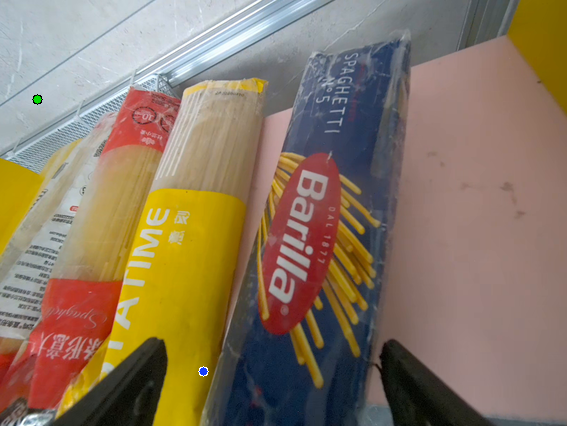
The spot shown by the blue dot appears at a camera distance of 0.124 m.
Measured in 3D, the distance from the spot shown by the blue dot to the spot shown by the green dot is 0.463 m.
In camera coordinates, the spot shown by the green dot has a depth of 0.344 m.
